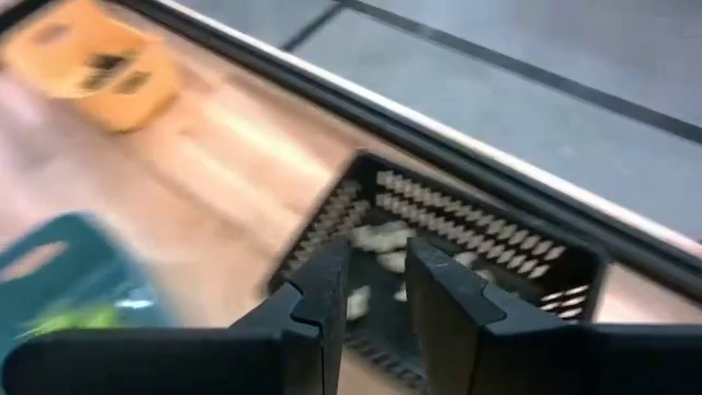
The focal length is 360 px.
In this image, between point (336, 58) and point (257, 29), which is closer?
point (336, 58)

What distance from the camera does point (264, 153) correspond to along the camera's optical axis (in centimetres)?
31.2

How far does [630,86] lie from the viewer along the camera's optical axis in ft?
4.285

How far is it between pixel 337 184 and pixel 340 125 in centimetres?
10.7

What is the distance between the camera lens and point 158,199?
0.303 metres

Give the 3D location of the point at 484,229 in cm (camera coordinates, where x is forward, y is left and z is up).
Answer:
(22.1, -8.4, -2.0)

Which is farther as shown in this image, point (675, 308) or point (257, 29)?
point (257, 29)

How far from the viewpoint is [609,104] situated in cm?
127.5

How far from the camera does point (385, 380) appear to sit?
21.4cm

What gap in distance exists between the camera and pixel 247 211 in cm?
28.6

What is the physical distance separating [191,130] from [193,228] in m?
0.107

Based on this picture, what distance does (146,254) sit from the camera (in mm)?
278

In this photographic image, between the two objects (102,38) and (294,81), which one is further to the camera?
(102,38)

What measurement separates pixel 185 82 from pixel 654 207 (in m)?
1.308

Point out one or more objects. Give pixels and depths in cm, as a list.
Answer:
- black basket [461,236]: 23.6 cm

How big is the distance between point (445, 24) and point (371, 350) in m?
1.695

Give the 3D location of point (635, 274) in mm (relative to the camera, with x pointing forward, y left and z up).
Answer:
(223, -181, -49)

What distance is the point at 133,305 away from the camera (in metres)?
0.250
